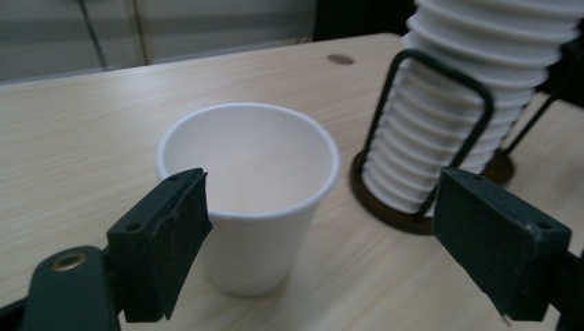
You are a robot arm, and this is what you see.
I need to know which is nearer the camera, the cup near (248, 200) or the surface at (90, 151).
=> the cup near (248, 200)
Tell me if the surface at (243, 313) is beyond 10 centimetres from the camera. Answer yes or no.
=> yes
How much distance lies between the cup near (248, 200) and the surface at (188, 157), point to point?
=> around 4.9 centimetres
